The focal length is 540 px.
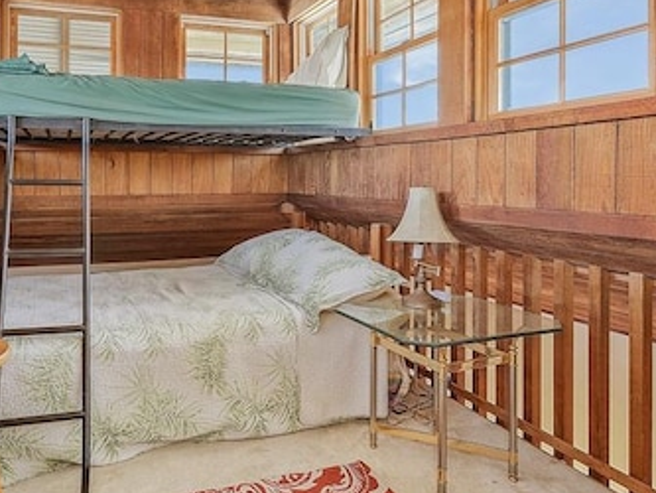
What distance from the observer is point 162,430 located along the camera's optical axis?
2.15 metres

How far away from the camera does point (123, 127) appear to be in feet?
7.88

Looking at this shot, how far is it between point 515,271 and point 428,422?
2.53ft

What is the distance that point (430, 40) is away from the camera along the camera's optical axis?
2.87 metres

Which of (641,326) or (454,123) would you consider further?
(454,123)

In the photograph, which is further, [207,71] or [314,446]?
[207,71]

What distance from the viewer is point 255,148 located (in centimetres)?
387

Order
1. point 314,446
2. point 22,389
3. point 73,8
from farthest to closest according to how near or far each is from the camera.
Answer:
point 73,8, point 314,446, point 22,389

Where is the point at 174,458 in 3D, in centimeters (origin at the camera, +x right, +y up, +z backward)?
(-61, -81, -212)

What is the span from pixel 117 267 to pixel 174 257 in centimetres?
43

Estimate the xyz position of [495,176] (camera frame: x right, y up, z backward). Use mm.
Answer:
(682, 307, -2386)

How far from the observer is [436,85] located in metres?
2.83

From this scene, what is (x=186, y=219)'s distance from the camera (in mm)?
3799

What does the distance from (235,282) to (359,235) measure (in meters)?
0.84

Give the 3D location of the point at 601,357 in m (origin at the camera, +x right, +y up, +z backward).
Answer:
(0.94, -0.37, -2.12)

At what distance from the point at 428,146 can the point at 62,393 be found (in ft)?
6.45

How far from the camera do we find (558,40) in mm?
2265

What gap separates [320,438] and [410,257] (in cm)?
105

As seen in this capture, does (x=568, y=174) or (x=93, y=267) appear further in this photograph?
(x=93, y=267)

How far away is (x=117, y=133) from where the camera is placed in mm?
2694

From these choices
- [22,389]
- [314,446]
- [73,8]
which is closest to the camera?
[22,389]

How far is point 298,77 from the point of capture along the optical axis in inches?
132

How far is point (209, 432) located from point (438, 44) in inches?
81.9
